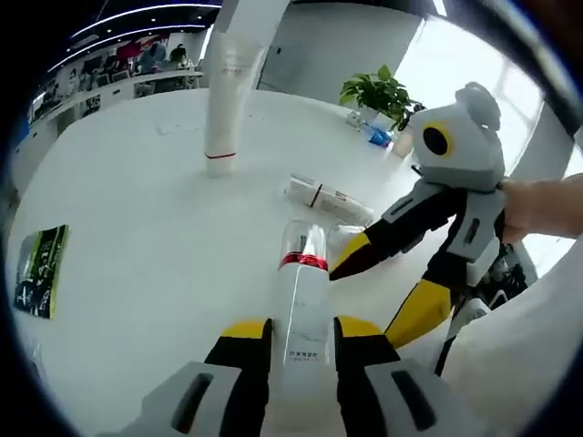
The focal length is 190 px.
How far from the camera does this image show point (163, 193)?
0.618 feet

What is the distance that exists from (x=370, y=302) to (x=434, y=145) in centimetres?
16.1

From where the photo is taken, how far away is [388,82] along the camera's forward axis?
64.6 centimetres

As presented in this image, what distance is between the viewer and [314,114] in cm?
70.4

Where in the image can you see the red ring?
(303, 260)

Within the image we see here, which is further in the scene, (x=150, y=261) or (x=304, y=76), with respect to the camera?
(x=304, y=76)

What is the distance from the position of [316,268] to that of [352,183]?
0.257m

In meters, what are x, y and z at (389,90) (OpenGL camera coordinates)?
(0.404, 0.634, -0.631)

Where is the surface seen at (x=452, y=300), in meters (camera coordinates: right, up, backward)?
(0.084, -0.039, -0.076)

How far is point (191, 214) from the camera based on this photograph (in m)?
0.185

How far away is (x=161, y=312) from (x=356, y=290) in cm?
18.5

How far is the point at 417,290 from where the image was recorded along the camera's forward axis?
89 millimetres

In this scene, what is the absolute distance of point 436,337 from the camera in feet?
0.570

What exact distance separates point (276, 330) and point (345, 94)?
3.376 feet

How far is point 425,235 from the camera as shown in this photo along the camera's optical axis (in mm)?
326

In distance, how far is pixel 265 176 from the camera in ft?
0.891

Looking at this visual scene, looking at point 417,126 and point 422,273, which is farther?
point 422,273

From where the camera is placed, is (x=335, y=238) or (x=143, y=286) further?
(x=335, y=238)
